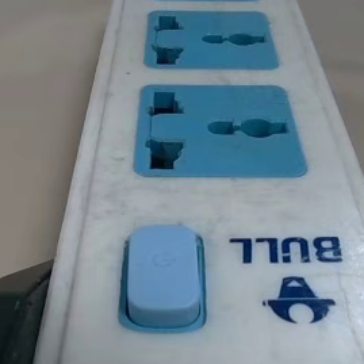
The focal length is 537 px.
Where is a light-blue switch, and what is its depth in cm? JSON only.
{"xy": [161, 275], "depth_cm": 7.8}
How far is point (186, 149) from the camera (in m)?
0.105
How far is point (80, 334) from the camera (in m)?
0.075
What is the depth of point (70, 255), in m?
0.086
